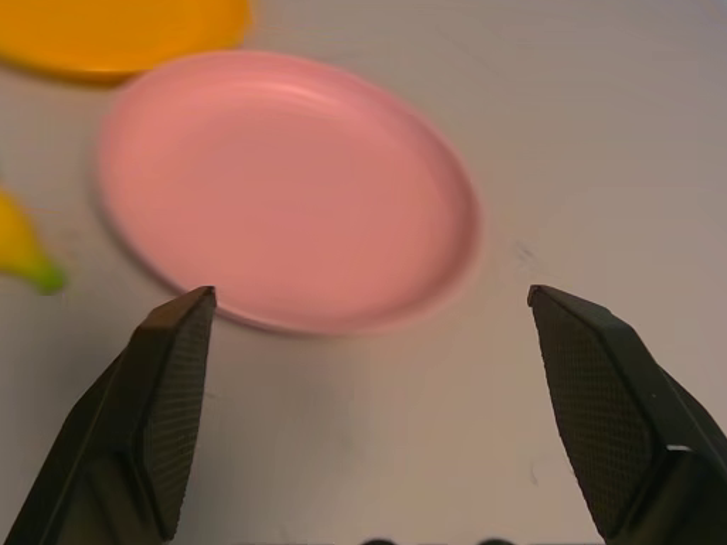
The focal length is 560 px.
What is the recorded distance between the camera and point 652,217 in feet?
1.261

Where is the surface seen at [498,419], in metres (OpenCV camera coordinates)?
(0.060, 0.066, 0.254)

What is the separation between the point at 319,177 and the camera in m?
0.306

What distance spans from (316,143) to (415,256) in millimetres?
91

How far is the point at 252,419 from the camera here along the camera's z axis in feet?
0.717

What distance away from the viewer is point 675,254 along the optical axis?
366mm

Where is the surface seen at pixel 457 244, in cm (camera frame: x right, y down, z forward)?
(4.8, -1.5, 29.0)

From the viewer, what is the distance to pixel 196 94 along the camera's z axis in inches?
11.92

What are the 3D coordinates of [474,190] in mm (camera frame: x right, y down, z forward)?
(59, -44, 306)

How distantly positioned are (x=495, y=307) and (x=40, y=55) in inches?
10.84

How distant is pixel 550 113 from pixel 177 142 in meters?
0.283

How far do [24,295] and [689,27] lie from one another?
0.692 meters

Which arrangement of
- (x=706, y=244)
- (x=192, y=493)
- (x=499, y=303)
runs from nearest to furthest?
(x=192, y=493), (x=499, y=303), (x=706, y=244)

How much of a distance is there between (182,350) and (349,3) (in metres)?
0.412

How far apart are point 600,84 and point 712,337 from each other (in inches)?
9.80

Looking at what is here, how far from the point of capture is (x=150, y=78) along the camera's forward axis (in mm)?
284

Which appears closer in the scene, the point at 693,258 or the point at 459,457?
the point at 459,457

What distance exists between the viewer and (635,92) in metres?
0.491

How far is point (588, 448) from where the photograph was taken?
102 mm

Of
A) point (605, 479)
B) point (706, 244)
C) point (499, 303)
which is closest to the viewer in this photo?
point (605, 479)

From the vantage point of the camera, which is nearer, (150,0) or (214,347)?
(214,347)

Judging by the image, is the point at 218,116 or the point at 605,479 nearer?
the point at 605,479

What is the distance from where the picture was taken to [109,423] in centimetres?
8.1
